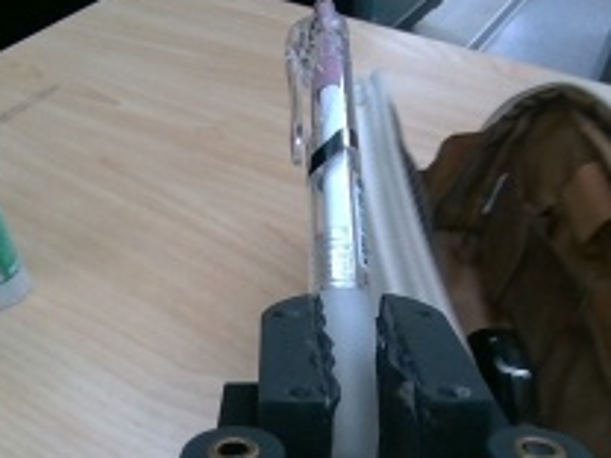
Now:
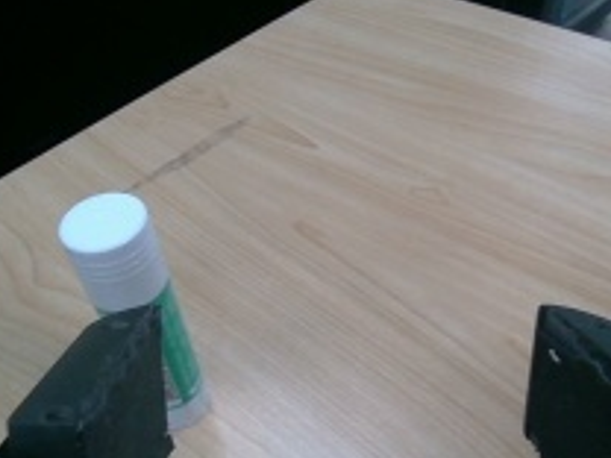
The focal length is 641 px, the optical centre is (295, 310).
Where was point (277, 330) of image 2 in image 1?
[86, 233]
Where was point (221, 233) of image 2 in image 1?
[38, 170]
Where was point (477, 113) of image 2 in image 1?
[251, 73]
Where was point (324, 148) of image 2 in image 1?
[126, 103]
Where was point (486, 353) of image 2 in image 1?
[249, 234]
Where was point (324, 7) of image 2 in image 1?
out of view
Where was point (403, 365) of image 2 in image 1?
[186, 247]
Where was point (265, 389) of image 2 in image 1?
[76, 273]
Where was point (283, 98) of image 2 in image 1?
[91, 68]
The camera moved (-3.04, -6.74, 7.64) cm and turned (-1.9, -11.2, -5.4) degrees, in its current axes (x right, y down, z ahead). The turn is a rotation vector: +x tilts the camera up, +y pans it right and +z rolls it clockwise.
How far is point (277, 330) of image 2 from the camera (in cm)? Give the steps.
Match in image 1: (86, 233)
Lens distortion: small
With the camera's turn undone = (86, 233) rotated by (1.9, 11.2, 5.4) degrees = (226, 202)
Shift in y = 202 - 330 = -128 px
Pixels from centre = 202 - 310 = -108 px
Depth = (focal length * move down - pixels from centre * move ahead) / shift = (641 * (-6.74) - (-108) * 7.64) / (-128) = (-4320.34 - (-825.12)) / (-128) = -3495.22 / (-128) = 27.3 cm
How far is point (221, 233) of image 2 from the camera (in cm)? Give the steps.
Match in image 1: (38, 170)
Lens distortion: small
With the camera's turn undone = (38, 170) rotated by (1.9, 11.2, 5.4) degrees = (187, 139)
Shift in y = 139 - 233 = -94 px
Pixels from centre = 139 - 310 = -171 px
Depth = (focal length * move down - pixels from centre * move ahead) / shift = (641 * (-6.74) - (-171) * 7.64) / (-94) = (-4320.34 - (-1306.44)) / (-94) = -3013.9 / (-94) = 32.1 cm
